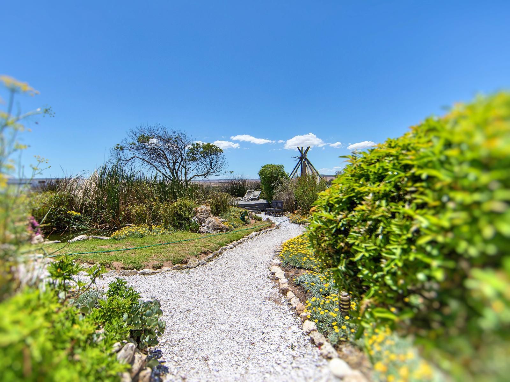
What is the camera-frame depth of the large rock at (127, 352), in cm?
184.5
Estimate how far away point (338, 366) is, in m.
1.444
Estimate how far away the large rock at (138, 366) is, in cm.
195.9
